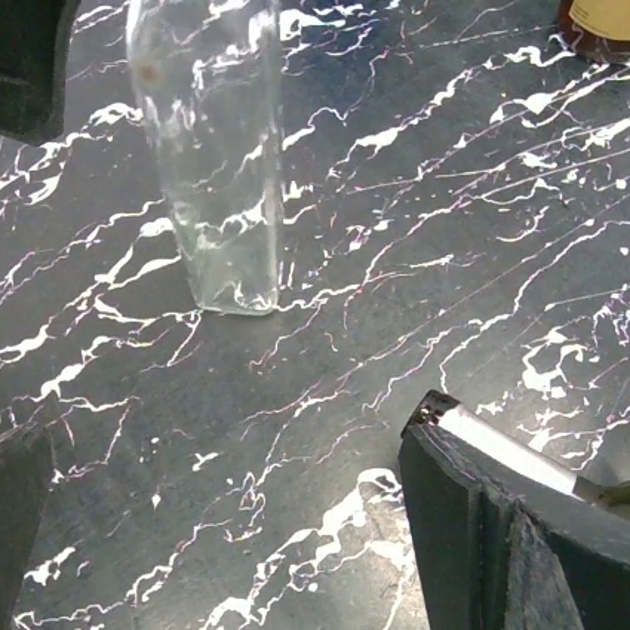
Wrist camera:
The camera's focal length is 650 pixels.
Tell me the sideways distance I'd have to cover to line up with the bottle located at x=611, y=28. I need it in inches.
right: 9.4 inches

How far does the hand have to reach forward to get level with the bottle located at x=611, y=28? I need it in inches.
13.5 inches

